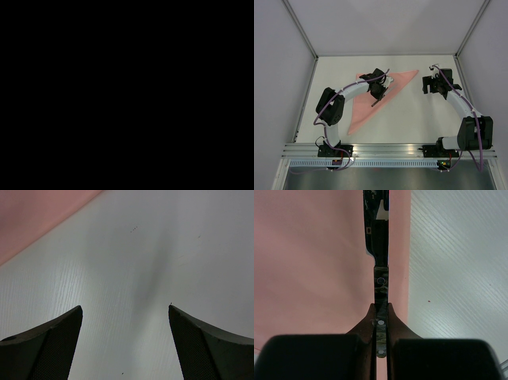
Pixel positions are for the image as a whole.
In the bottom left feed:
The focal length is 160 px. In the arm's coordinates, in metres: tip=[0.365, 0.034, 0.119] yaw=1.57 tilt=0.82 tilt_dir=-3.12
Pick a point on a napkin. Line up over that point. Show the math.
Napkin: pixel (35, 217)
Spot straight below the gripper: (126, 295)
Error right in the image: about -0.148 m
Error up in the image: about 0.128 m
Image right, in the arm's axes = (cos(yaw), sin(yaw)) = (cos(1.57), sin(1.57)) = (0.001, 1.000)
Image up, in the arm's axes = (-sin(yaw), cos(yaw)) = (-1.000, 0.001)
Move = error right * image right + error up * image up = -0.148 * (0.001, 1.000) + 0.128 * (-1.000, 0.001) = (-0.128, -0.148) m
New position = tip + move = (0.365, 0.034) + (-0.128, -0.148) = (0.237, -0.114) m
Distance to move = sqrt((-0.128)^2 + (-0.148)^2) = 0.196 m
Lined up before moving (within 0.02 m)? 0.196 >= 0.02, so no
